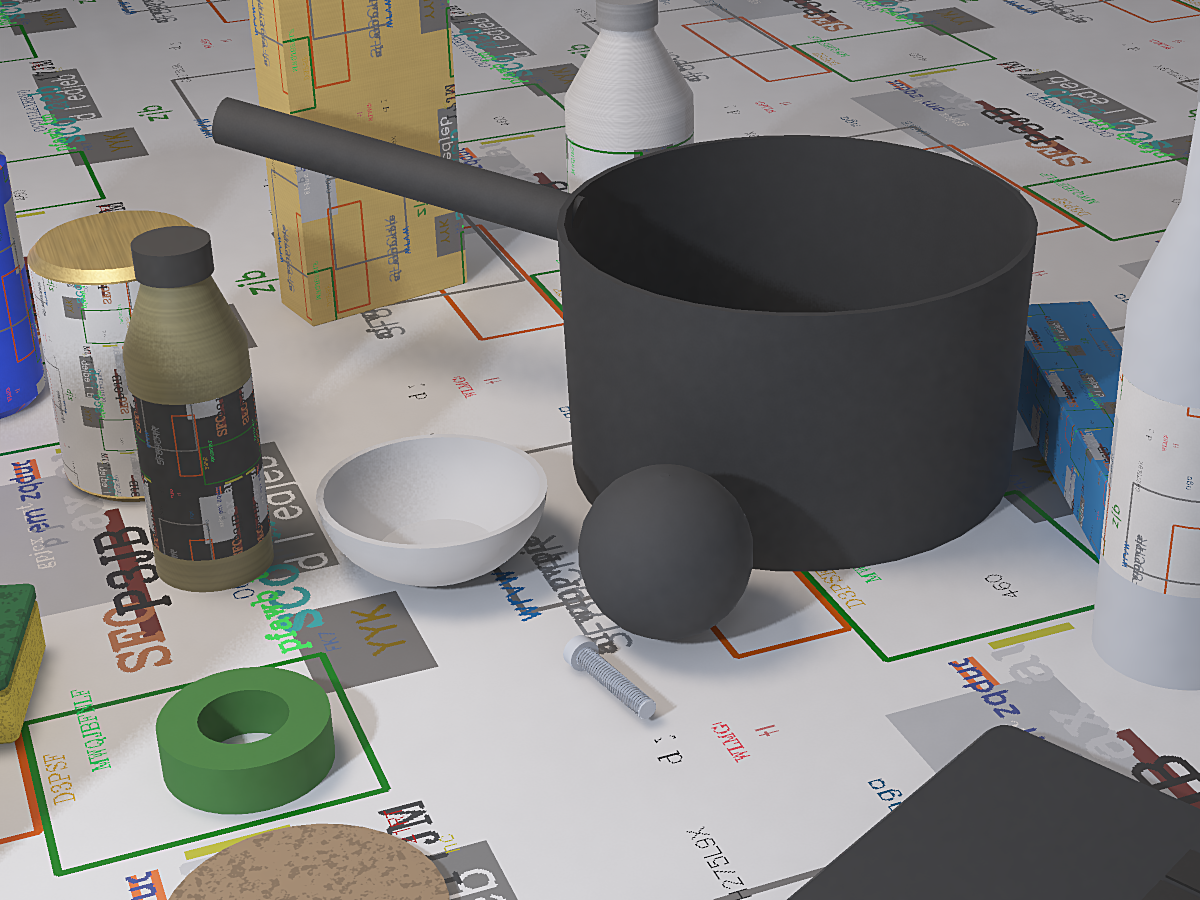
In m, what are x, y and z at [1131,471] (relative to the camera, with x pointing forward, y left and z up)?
(0.705, -0.188, -0.008)

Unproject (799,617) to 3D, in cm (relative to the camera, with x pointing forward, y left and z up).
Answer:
(77.9, -7.8, -6.5)

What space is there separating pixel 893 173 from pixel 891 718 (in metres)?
0.298

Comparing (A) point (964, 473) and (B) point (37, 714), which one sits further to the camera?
(A) point (964, 473)

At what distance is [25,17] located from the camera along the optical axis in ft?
5.057

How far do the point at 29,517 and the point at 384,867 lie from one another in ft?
0.976

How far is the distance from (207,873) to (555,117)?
750 mm

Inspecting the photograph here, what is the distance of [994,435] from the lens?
82.1cm

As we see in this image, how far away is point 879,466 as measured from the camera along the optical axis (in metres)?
0.788

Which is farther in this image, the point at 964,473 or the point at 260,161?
the point at 260,161

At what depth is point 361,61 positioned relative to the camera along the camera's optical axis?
983 mm

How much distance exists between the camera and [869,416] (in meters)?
0.775

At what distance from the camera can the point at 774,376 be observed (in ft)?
2.509

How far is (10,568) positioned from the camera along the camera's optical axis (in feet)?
2.714

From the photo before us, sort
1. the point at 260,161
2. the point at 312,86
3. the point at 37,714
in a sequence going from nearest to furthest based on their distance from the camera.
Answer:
the point at 37,714 < the point at 312,86 < the point at 260,161

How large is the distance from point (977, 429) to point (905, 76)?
23.80 inches

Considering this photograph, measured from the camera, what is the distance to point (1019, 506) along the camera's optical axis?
849mm

